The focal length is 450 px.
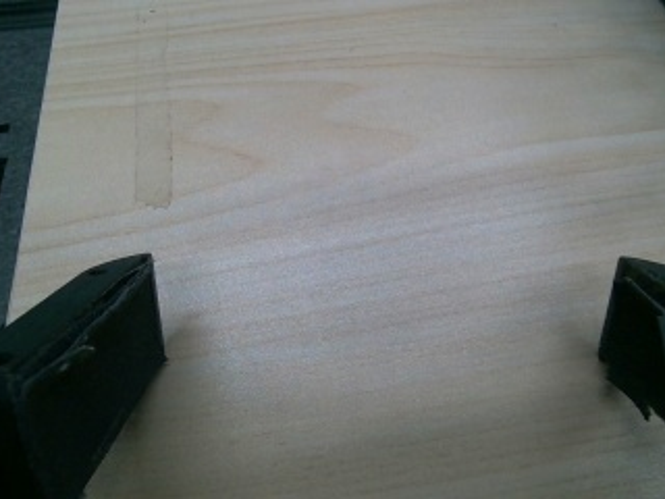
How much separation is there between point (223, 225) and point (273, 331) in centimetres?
3.0

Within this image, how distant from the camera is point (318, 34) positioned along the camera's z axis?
140mm

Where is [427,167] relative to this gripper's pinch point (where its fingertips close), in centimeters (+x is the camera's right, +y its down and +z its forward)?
(1.3, -2.9, 0.4)

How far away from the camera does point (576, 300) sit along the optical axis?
10.1 centimetres

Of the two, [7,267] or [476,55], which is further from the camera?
[7,267]

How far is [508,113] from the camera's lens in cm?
12.5

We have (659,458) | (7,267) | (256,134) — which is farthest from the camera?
(7,267)

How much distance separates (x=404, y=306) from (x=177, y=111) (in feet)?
0.272

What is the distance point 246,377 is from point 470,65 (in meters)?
0.108

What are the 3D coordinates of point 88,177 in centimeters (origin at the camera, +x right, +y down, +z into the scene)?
(-6.3, -1.9, 11.8)

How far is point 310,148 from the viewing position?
0.396ft

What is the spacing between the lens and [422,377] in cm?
9.4

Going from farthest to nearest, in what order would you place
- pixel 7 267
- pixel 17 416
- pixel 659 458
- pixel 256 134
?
pixel 7 267, pixel 256 134, pixel 659 458, pixel 17 416

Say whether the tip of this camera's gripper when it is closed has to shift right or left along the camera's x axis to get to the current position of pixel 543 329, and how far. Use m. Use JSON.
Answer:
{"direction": "right", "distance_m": 0.035}

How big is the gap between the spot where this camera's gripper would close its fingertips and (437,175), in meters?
0.031

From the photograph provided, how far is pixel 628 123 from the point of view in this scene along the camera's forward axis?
0.403 feet

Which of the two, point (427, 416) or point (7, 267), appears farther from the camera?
point (7, 267)

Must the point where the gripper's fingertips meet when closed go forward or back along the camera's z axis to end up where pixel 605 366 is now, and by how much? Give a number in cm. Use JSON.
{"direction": "back", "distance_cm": 1.9}

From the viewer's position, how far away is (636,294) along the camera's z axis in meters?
0.075

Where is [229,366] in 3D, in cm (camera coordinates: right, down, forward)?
(-2.2, 2.5, 9.6)

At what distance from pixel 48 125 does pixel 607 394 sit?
154mm

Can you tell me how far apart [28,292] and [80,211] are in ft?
0.074

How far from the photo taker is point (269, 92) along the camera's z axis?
13.0 centimetres

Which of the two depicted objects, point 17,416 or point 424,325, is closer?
point 17,416

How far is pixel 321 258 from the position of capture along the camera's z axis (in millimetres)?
106

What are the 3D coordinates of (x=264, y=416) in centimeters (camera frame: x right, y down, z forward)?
(-1.4, 3.4, 9.1)

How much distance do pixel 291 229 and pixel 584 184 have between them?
0.249 ft
